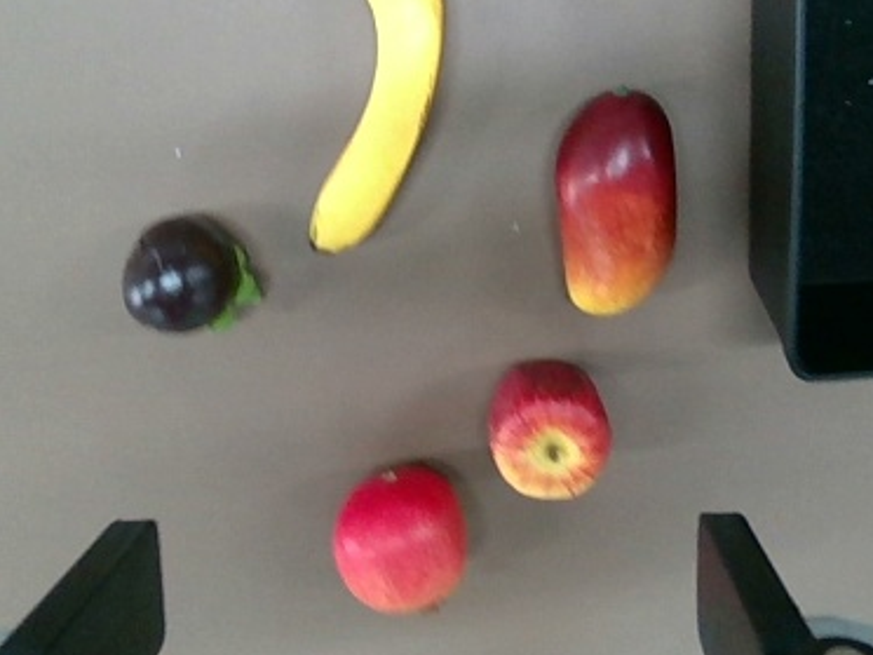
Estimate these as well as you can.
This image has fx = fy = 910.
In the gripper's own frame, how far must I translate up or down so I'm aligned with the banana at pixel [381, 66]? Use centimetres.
10.0cm up

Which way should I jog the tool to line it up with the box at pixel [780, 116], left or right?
right

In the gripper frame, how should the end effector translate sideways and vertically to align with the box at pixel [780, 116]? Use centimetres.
14.7cm right / 7.5cm up

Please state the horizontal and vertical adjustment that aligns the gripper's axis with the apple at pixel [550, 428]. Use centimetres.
4.0cm right / 9.0cm down

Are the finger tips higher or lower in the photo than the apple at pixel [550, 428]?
lower

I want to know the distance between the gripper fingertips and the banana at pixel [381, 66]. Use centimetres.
33.0cm

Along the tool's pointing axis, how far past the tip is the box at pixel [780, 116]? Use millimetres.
278mm

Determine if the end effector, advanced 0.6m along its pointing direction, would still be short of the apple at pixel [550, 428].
no

